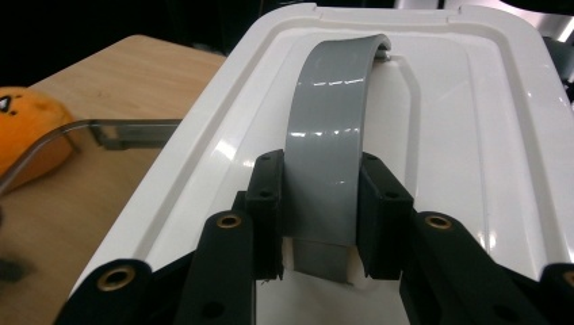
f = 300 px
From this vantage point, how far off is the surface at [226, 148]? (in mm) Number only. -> 142
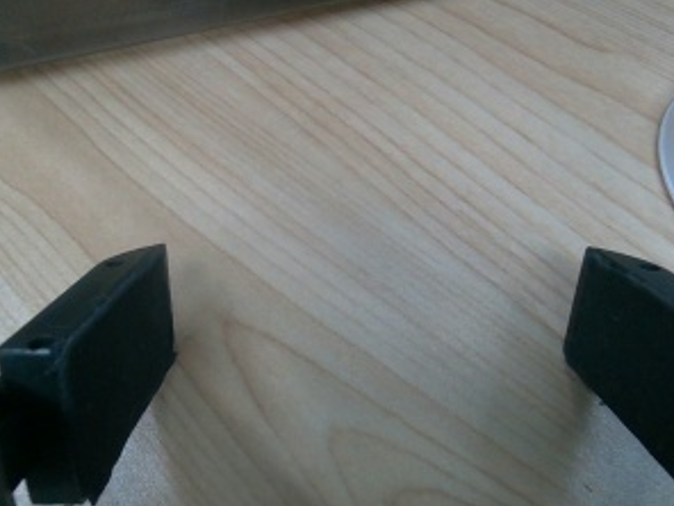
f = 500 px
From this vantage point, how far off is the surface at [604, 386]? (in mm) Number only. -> 82
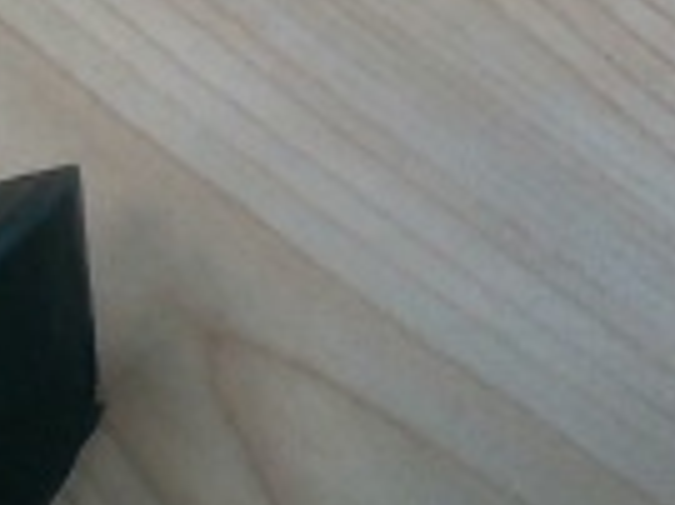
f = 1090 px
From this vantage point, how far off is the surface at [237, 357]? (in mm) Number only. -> 105
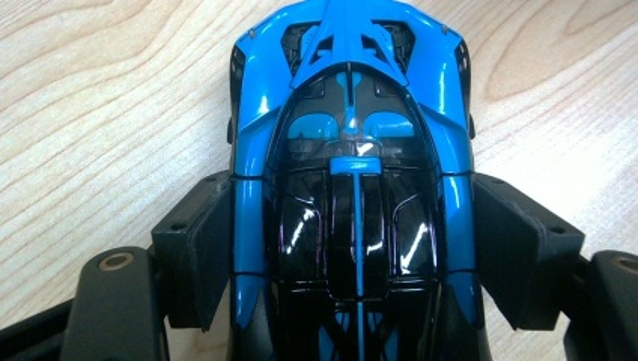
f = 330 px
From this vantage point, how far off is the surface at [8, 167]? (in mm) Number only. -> 113
